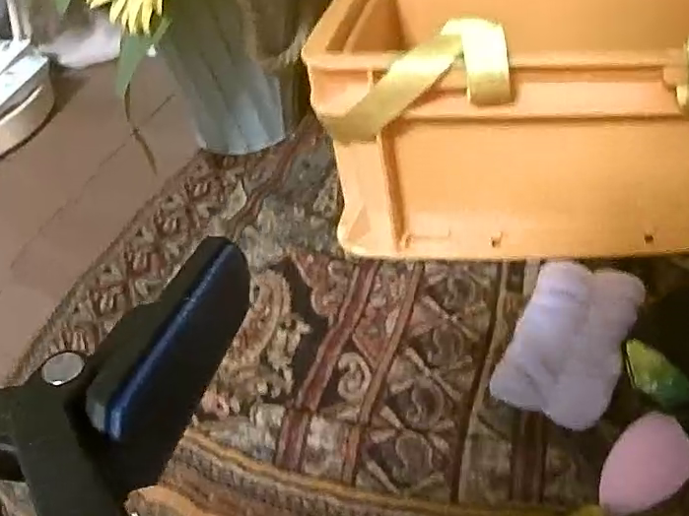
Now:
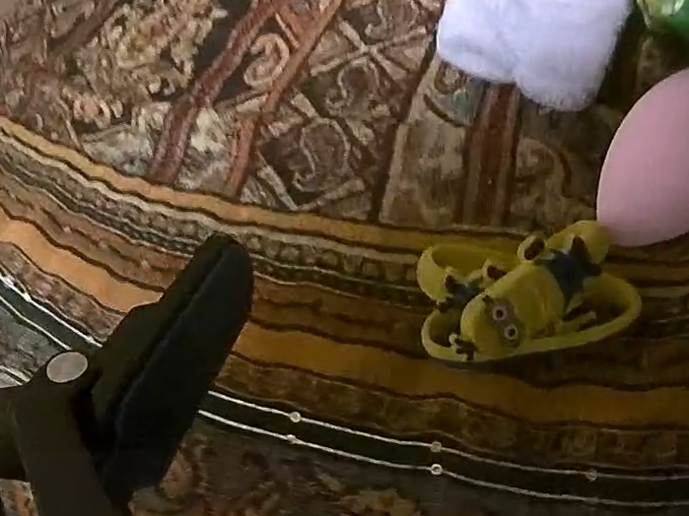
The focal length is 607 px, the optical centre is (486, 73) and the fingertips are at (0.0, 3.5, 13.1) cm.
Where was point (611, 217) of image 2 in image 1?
[608, 500]
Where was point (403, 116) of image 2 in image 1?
[465, 429]
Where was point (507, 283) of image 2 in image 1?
out of view
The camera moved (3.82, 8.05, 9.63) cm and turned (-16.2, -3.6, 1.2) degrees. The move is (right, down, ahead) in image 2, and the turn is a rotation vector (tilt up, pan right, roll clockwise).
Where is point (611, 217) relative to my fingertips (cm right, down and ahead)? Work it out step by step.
In image 1: (608, 500)
Lens distortion: too large to triangulate
Estimated depth ≈ 15.1 cm
Right of the camera = (x − centre x) × depth ÷ focal length = (611 − 486) × 15.1 ÷ 607 = 3.1 cm
Down from the camera = (y − centre y) × depth ÷ focal length = (217 − 73) × 15.1 ÷ 607 = 3.6 cm
From the fingertips = (right, down, depth) − fingertips = (3.1, 3.6, 15.1) − (0.0, 3.5, 13.1) = (3.1, 0.1, 2.0) cm
Between the fingers? no
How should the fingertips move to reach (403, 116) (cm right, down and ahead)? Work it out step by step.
In image 1: (465, 429)
Lens distortion: too large to triangulate
Estimated depth ≈ 20.1 cm
Right of the camera = (x − centre x) × depth ÷ focal length = (403 − 486) × 20.1 ÷ 607 = -2.7 cm
Down from the camera = (y − centre y) × depth ÷ focal length = (116 − 73) × 20.1 ÷ 607 = 1.4 cm
From the fingertips = (right, down, depth) − fingertips = (-2.7, 1.4, 20.1) − (0.0, 3.5, 13.1) = (-2.7, -2.1, 7.0) cm
Between the fingers? no
